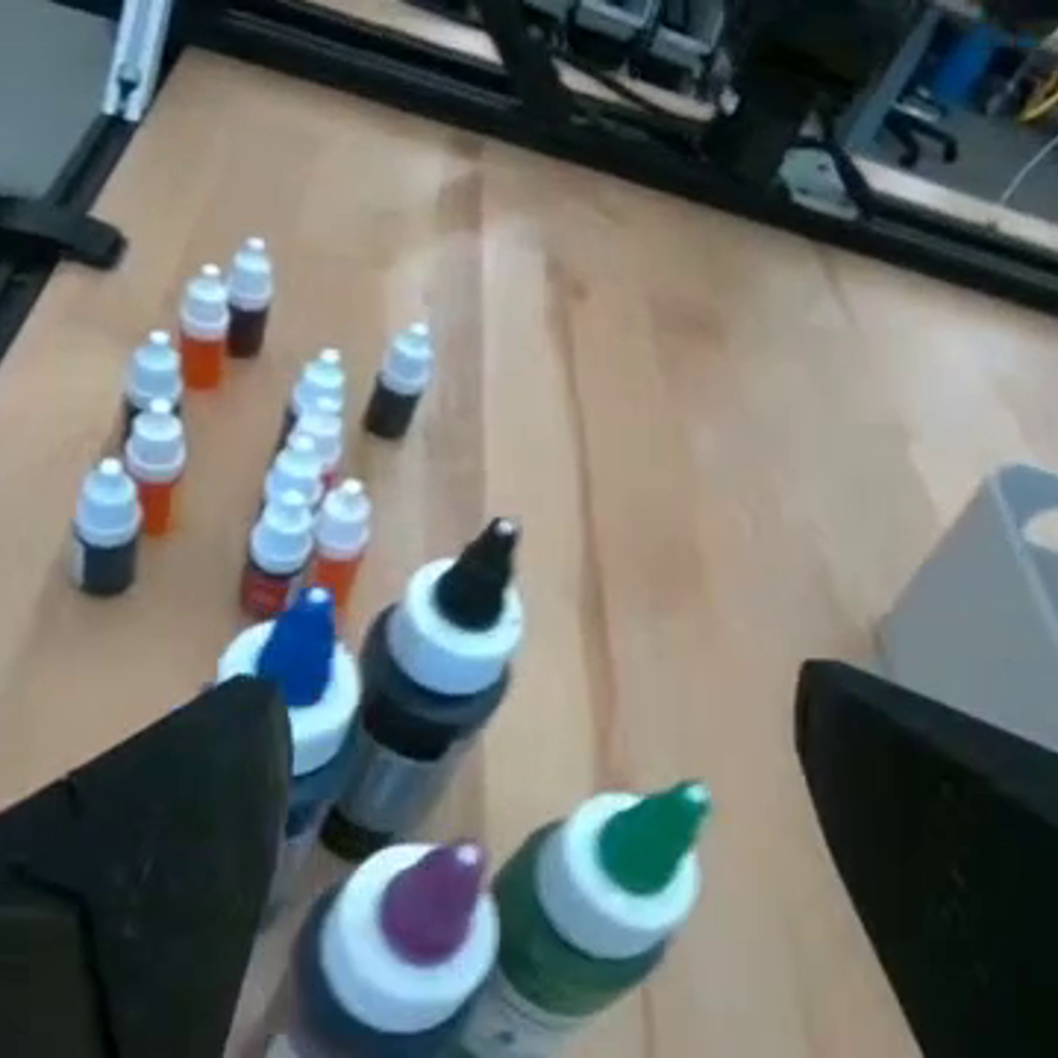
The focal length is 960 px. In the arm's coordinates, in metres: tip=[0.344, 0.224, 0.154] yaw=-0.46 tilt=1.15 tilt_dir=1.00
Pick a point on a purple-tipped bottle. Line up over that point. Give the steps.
Purple-tipped bottle: at (398, 941)
Where the gripper would land: (434, 905)
Offset right in the picture ≈ -0.004 m
Offset up in the picture ≈ -0.003 m
Picture right, in the arm's axes = (cos(yaw), sin(yaw)) = (cos(-0.46), sin(-0.46)) = (0.896, -0.444)
Picture up, in the arm's axes = (-sin(yaw), cos(yaw)) = (0.444, 0.896)
Move = offset right × picture right + offset up × picture up = -0.004 × (0.896, -0.444) + (-0.003) × (0.444, 0.896) = (-0.005, -0.001) m
New position = tip + move = (0.344, 0.224) + (-0.005, -0.001) = (0.339, 0.223) m
Distance to move = √((-0.005)² + (-0.001)²) = 0.005 m
Already lined up (within 0.02 m)? 0.005 < 0.02, so yes
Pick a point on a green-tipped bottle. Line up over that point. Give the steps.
Green-tipped bottle: at (601, 883)
Where the gripper would land: (434, 905)
Offset right in the picture ≈ 0.034 m
Offset up in the picture ≈ 0.013 m
Picture right, in the arm's axes = (cos(yaw), sin(yaw)) = (cos(-0.46), sin(-0.46)) = (0.896, -0.444)
Picture up, in the arm's axes = (-sin(yaw), cos(yaw)) = (0.444, 0.896)
Move = offset right × picture right + offset up × picture up = 0.034 × (0.896, -0.444) + 0.013 × (0.444, 0.896) = (0.036, -0.003) m
New position = tip + move = (0.344, 0.224) + (0.036, -0.003) = (0.380, 0.221) m
Distance to move = √(0.036² + (-0.003)²) = 0.036 m
Already lined up (within 0.02 m)? 0.036 ≥ 0.02, so no
